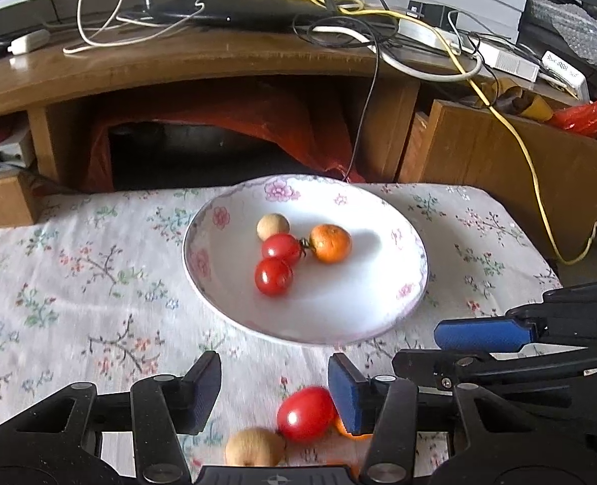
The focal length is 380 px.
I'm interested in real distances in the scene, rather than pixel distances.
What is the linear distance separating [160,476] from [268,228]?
0.250 metres

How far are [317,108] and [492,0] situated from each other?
52.2cm

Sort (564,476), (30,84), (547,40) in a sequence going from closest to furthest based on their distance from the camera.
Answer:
(564,476)
(30,84)
(547,40)

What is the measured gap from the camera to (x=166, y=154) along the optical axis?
430 mm

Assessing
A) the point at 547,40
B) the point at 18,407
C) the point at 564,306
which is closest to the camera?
the point at 564,306

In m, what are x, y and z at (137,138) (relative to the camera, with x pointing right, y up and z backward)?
(-0.182, 0.122, -0.396)

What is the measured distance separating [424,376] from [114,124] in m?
0.389

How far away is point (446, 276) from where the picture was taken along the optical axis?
1.025 ft

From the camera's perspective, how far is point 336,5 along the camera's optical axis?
17.89 inches

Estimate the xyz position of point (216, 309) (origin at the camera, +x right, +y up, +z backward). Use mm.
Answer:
(-50, -40, -224)

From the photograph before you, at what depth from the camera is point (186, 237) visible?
26.9 cm

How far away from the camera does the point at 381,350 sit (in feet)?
0.830

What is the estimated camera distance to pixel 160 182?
1.353 feet

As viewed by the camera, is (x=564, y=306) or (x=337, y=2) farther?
(x=337, y=2)

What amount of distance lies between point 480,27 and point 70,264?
0.726 meters

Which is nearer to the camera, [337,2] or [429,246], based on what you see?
[429,246]

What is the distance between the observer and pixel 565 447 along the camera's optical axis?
5.6 cm

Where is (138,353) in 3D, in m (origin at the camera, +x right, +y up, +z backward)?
(-0.105, -0.072, -0.226)

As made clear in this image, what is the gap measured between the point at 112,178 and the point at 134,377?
0.265m

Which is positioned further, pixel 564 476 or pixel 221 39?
pixel 221 39

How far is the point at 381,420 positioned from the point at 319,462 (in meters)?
0.139

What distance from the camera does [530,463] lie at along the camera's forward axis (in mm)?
54

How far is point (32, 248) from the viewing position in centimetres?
28.2
